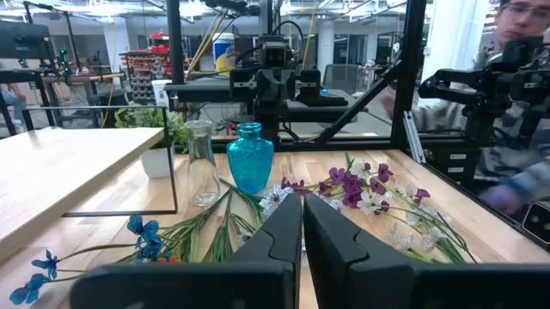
the vase at 251,149 depth (from camera): 50.0 cm
lateral correction for the vase at 251,149: left
